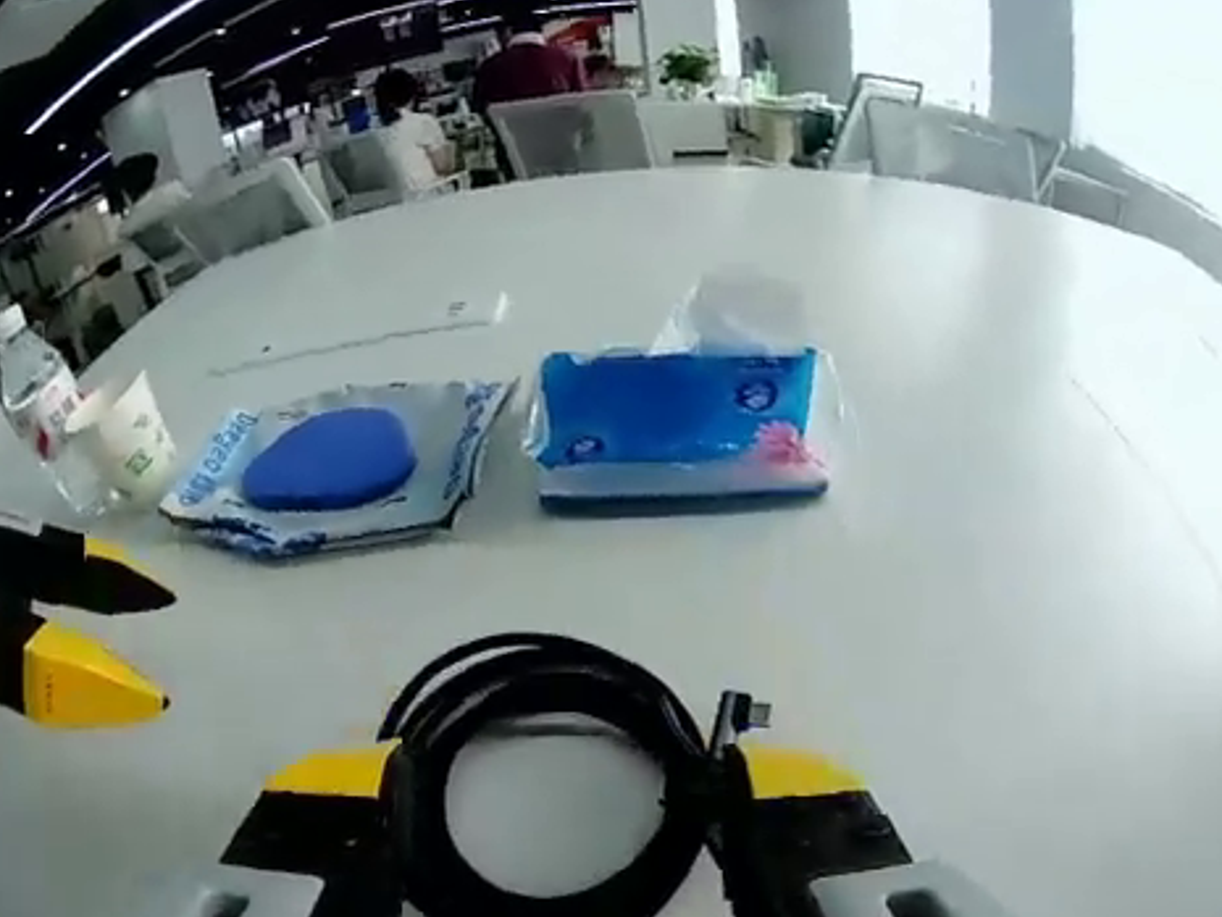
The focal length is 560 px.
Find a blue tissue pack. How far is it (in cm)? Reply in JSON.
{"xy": [632, 426], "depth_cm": 25.8}
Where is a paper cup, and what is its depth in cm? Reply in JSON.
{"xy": [119, 426], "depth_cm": 28.6}
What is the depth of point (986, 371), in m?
0.309
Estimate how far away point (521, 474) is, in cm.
29.2
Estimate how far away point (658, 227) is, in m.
0.579
